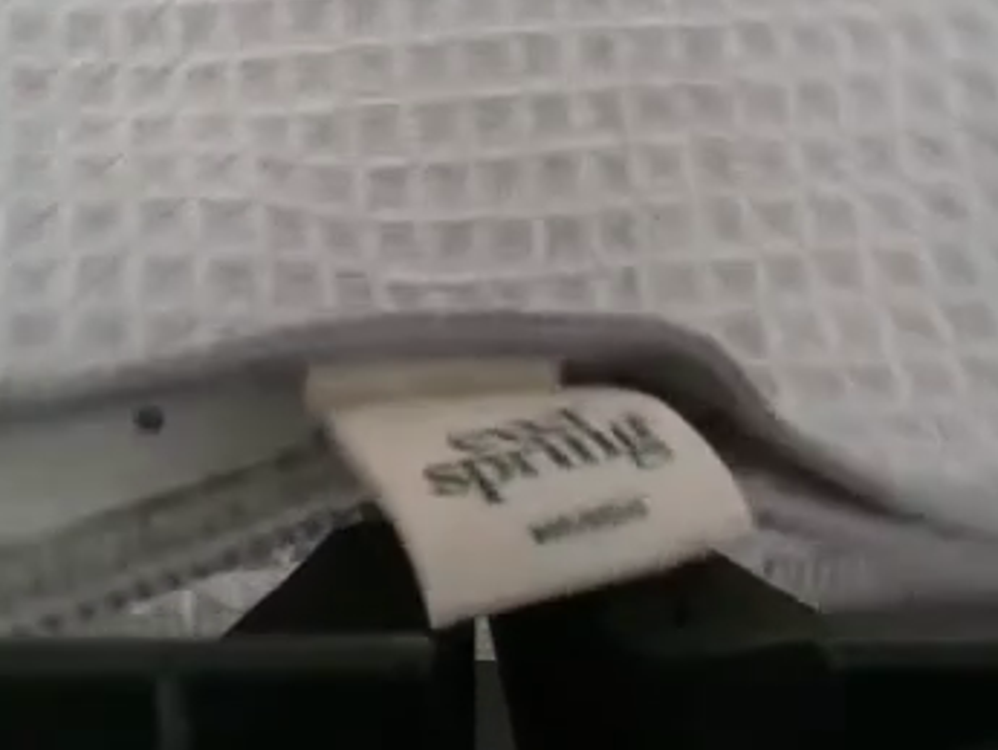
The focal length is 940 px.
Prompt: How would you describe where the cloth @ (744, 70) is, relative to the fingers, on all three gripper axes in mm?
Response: right: 39 / up: 39 / forward: 36

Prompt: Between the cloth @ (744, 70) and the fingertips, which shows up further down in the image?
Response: the fingertips

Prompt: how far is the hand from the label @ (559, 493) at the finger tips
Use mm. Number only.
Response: 31

